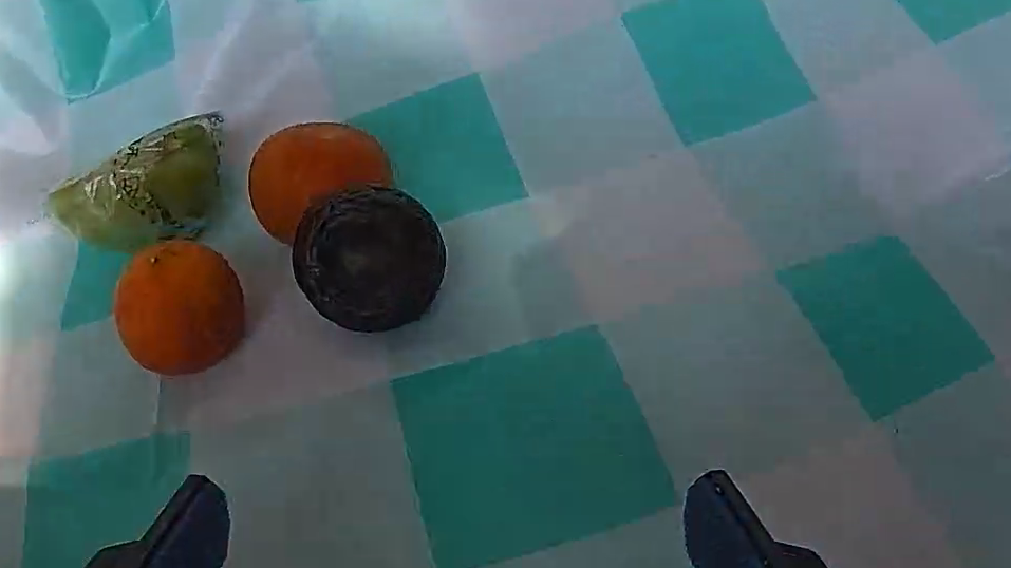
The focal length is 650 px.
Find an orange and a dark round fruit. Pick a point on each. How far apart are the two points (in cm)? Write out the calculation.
Orange: pixel (310, 162), depth ≈ 18.0 cm
Dark round fruit: pixel (369, 257), depth ≈ 16.3 cm
Gap in the image plane ≈ 3.5 cm
Depth gap = 18.0 - 16.3 = 1.7 cm
Straight-line distance = √(gap in the image plane² + depth gap²) = √(3.5² + 1.7²) = 3.9 cm
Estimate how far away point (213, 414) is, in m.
0.165
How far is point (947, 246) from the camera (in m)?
0.169
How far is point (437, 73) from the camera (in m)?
0.227
